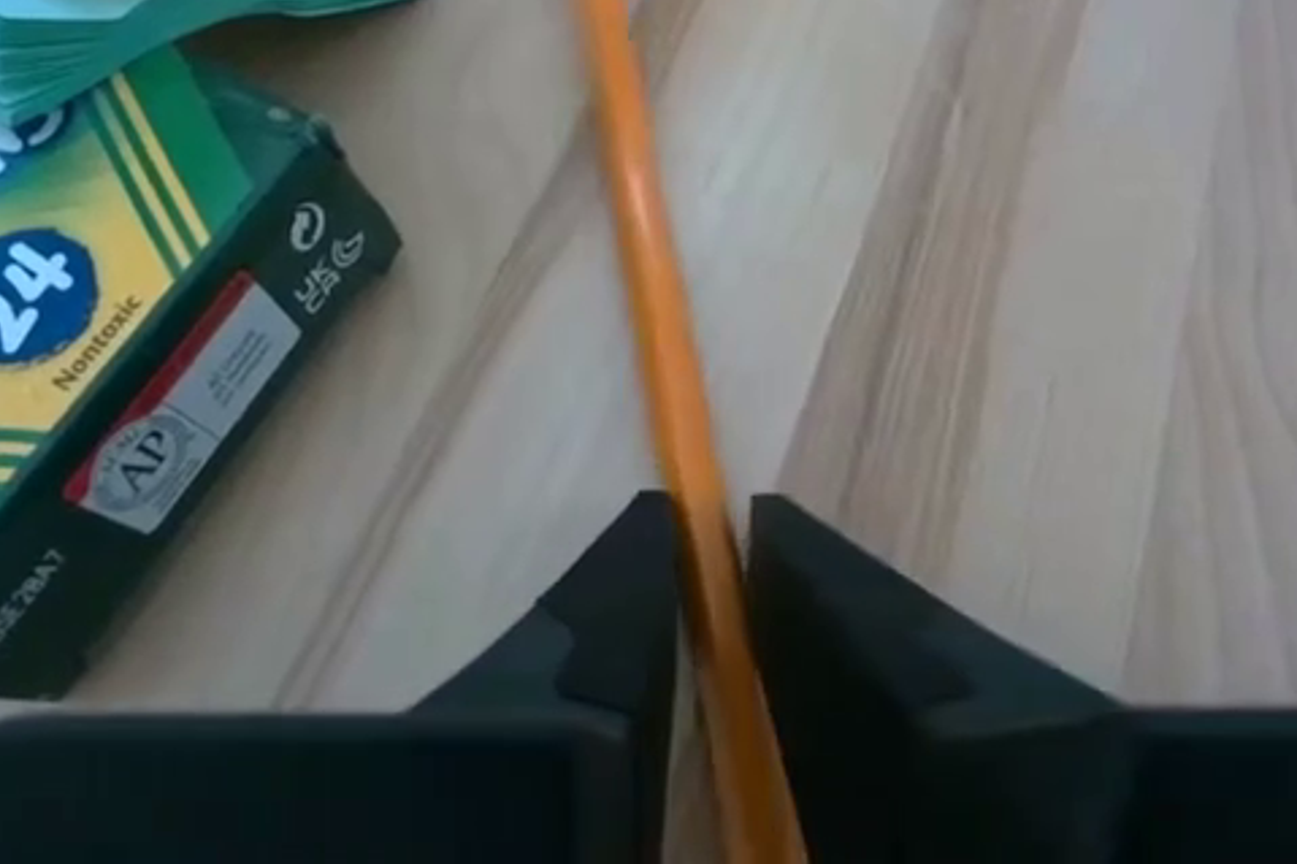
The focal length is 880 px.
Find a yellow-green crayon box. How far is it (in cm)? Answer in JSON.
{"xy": [60, 285], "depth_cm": 9.0}
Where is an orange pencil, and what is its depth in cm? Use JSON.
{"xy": [756, 811], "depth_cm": 9.5}
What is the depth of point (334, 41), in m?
0.137
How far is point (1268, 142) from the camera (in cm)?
13.1
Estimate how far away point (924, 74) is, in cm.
13.5
